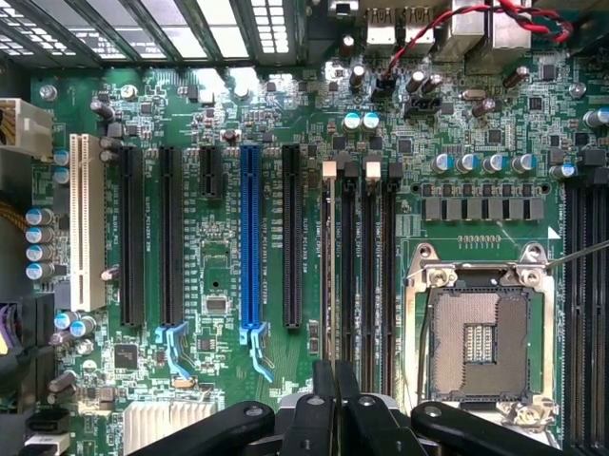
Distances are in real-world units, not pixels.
Find the distance between the spot at (282, 95) and the spot at (517, 227). No need to be exact. Write numbers in words. Answer: Five inches.
Range to the spot at (147, 110)? No need to be exact. Write numbers in words. Answer: Eight inches.
Camera distance of the open CPU socket @ (479, 341)? No need to be exact. Write numbers in words. Answer: Seven inches.
